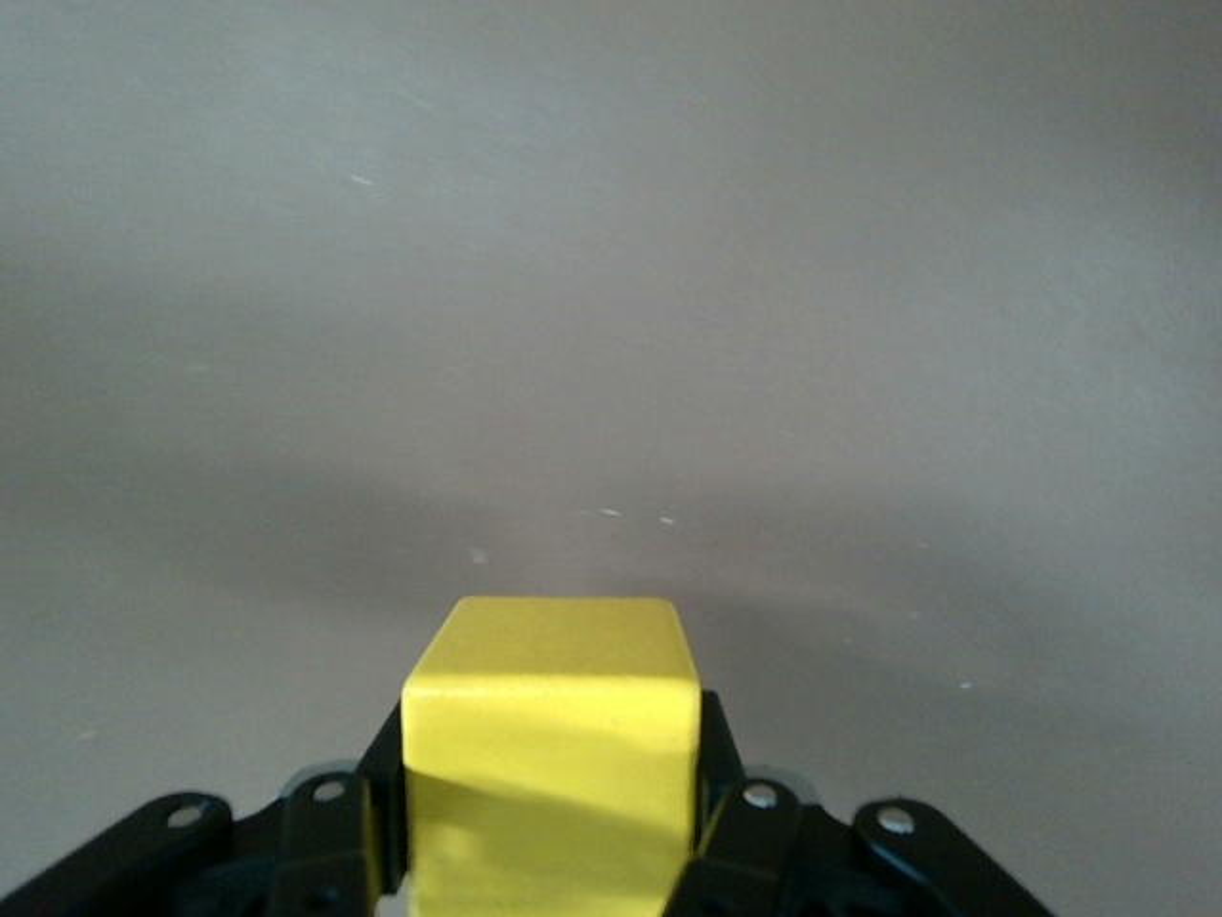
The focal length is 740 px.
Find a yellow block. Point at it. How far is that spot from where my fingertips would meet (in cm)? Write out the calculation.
Where the fingertips would meet: at (567, 730), depth ≈ 16.4 cm
Yellow block: at (554, 707), depth ≈ 12.5 cm
Forward = object depth - fingertip depth = 12.5 - 16.4 = -3.9 cm
Right of the fingertips ≈ 0.0 cm
Down from the fingertips ≈ -1.8 cm
Total distance = √(forward² + right² + down²) = √((-3.9)² + 0.0² + (-1.8)²) = 4.3 cm
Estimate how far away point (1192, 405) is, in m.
0.255
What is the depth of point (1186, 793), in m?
0.282
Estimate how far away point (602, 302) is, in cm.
26.5
